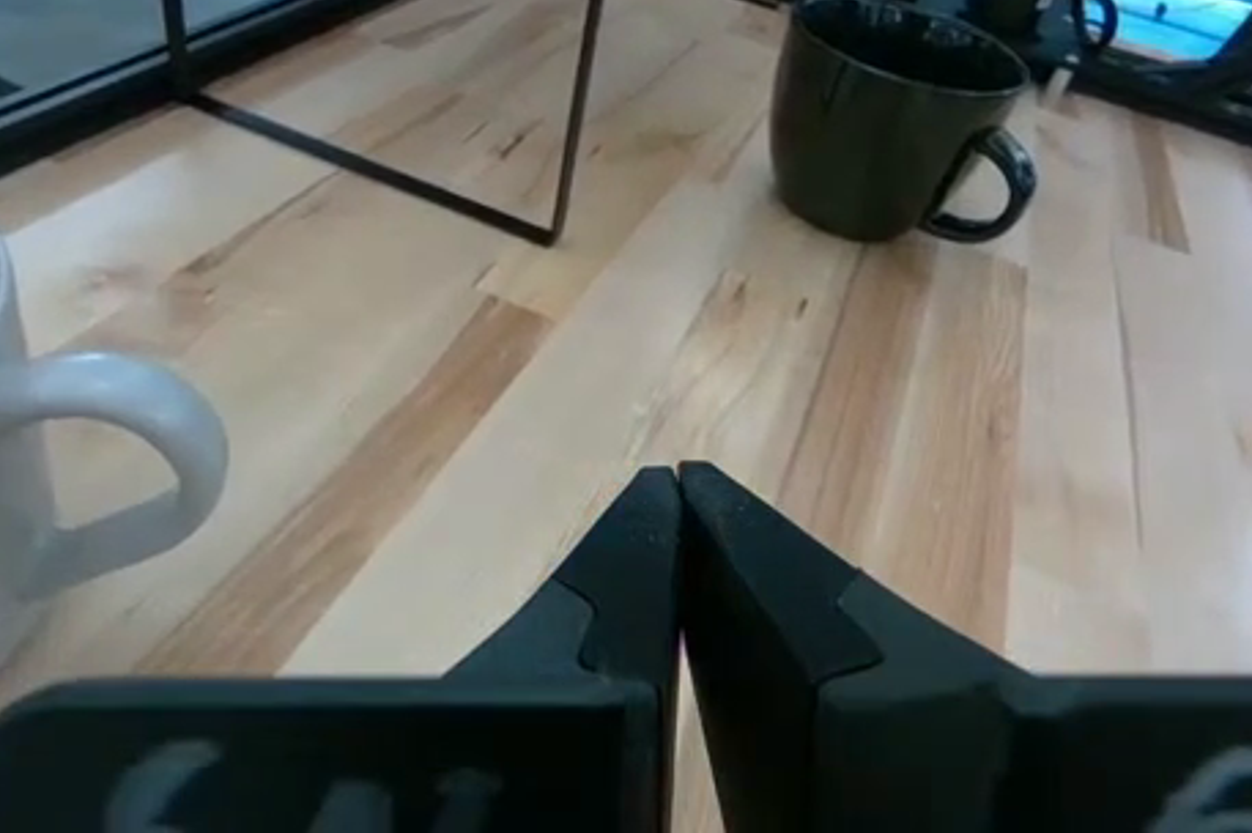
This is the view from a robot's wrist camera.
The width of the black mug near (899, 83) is 9.9 centimetres.
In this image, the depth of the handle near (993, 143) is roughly 38.9 centimetres.
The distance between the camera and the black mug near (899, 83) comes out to 36.2 centimetres.
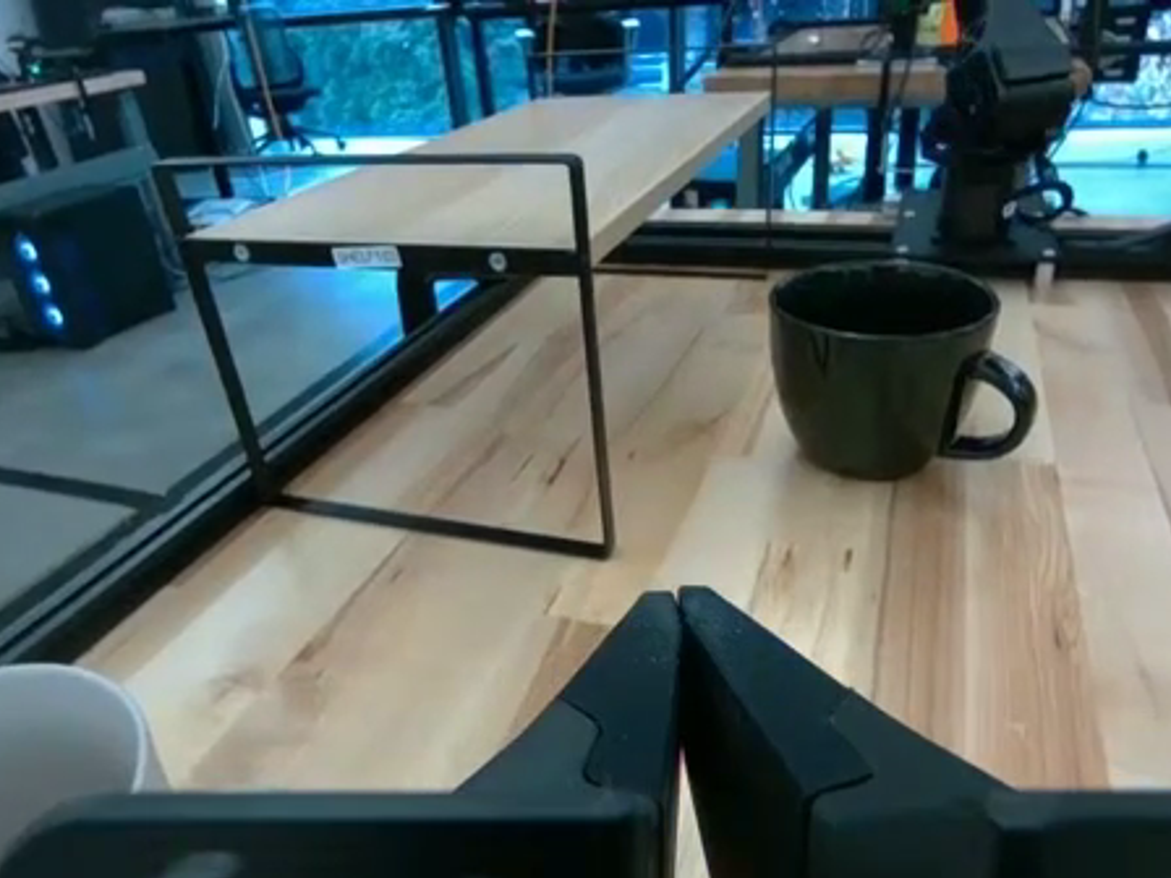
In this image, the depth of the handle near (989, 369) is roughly 39.7 centimetres.
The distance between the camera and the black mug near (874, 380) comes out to 39.4 centimetres.
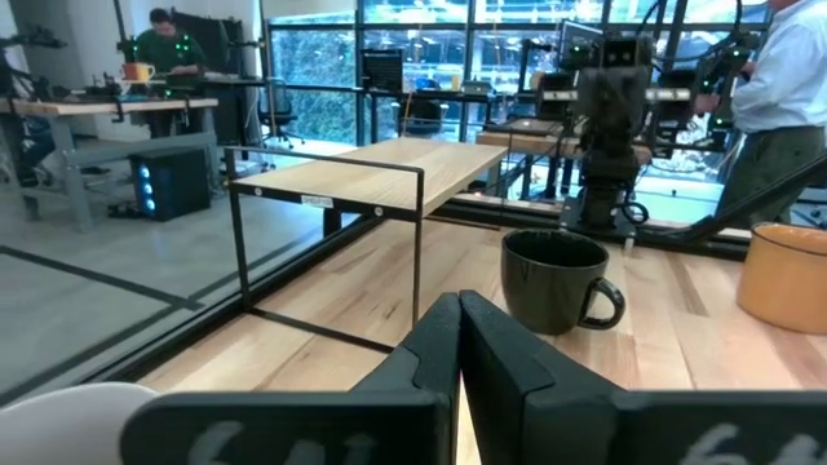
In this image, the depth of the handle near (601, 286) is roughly 41.3 centimetres.
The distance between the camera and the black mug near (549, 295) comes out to 41.2 centimetres.
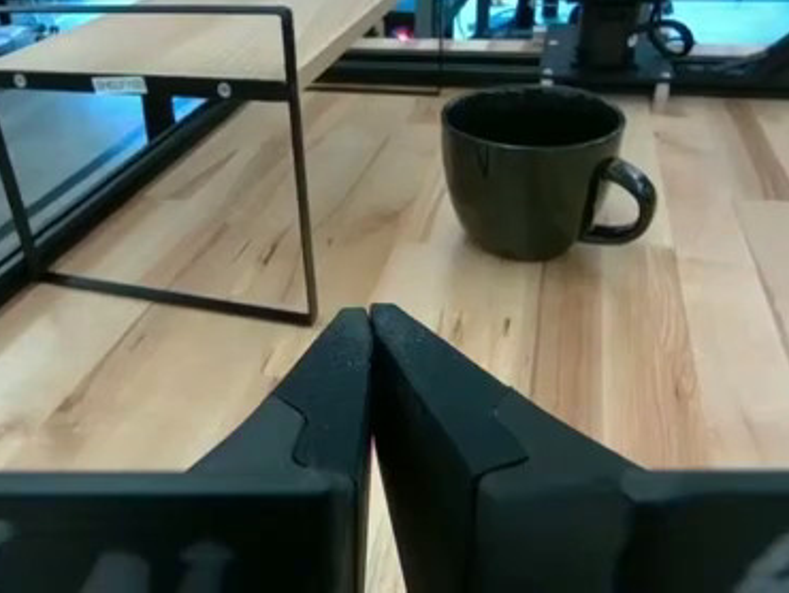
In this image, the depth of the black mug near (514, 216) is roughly 42.0 centimetres.
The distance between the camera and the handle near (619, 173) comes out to 40.3 centimetres.
